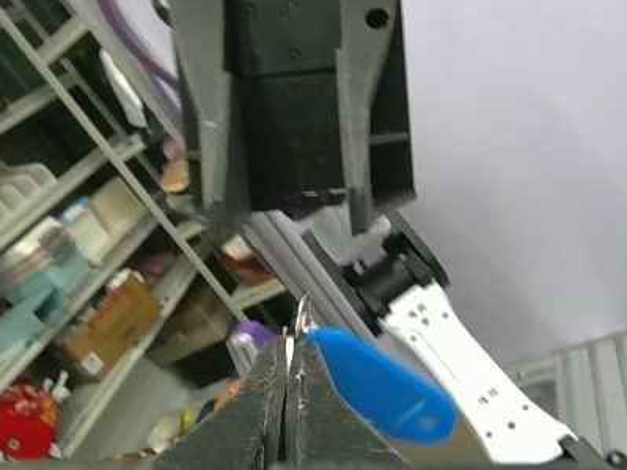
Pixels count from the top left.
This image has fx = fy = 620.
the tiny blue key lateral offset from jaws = right 30 mm
